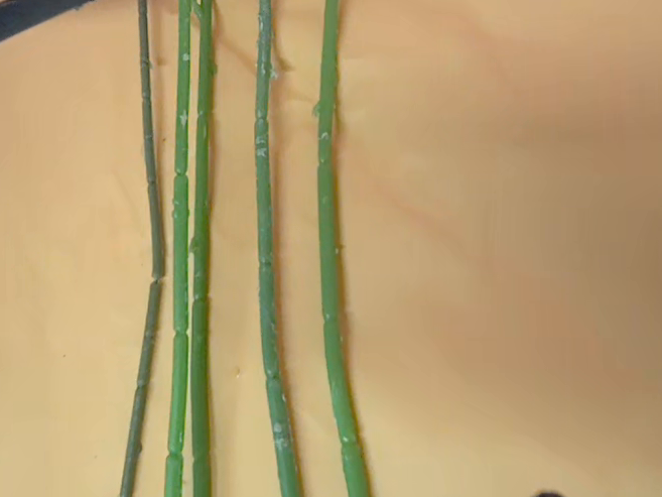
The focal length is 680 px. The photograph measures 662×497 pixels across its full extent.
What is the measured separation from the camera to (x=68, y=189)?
29.0 cm

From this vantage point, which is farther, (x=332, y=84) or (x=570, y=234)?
(x=332, y=84)

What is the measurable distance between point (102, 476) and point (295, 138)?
0.14 m

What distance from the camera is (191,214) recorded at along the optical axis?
26.1cm

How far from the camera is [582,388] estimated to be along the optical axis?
0.20 meters

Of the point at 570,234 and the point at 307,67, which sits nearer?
the point at 570,234

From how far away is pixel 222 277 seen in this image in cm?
25.0

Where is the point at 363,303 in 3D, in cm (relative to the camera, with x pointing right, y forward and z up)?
(0.9, 22.7, -1.5)

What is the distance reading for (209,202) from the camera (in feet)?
0.84

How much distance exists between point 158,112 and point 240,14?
2.04 inches

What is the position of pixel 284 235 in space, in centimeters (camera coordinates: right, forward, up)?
(-1.8, 24.3, 0.6)

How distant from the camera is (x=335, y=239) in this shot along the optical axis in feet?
0.77

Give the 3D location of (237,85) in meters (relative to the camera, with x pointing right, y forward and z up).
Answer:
(-0.039, 0.264, 0.062)

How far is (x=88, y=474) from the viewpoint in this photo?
0.26m

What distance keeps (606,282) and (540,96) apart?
5.7 centimetres

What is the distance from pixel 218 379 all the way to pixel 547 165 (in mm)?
128

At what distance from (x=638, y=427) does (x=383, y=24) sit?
142 mm

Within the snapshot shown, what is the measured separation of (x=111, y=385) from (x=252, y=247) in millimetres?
75

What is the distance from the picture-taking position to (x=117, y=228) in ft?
0.90

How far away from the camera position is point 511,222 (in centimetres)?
21.4

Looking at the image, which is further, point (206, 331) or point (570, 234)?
point (206, 331)
